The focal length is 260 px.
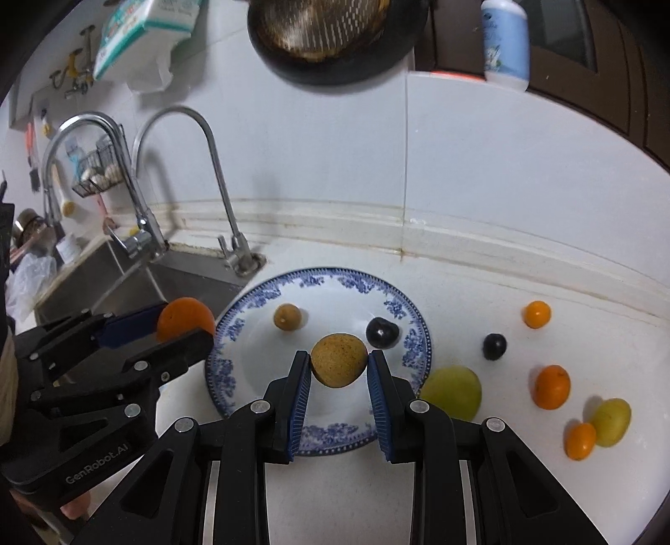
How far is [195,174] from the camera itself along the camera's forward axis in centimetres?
41.4

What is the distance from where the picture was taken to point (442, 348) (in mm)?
234

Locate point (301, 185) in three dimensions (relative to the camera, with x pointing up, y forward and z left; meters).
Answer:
(0.155, 0.362, 0.056)

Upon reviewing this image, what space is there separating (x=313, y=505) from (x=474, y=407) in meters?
0.135

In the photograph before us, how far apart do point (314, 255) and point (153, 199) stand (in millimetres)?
495

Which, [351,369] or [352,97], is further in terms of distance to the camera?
[352,97]

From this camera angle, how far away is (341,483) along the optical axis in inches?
5.84

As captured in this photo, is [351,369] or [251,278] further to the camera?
[251,278]

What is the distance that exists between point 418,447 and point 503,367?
204 millimetres

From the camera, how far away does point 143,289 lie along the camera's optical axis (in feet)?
1.242

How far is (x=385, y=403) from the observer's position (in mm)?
78

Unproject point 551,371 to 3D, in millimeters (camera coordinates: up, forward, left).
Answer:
(-72, 159, -185)

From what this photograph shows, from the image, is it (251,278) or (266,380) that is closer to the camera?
(266,380)

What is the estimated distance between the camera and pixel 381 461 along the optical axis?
160 mm

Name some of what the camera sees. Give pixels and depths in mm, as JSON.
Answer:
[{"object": "speckled tan fruit", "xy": [338, 359], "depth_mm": 108}, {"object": "white bench", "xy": [481, 293], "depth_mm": 287}]

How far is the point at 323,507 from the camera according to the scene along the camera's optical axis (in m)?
0.134

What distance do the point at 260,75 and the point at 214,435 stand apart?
0.399 metres

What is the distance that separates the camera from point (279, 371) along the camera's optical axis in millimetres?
225
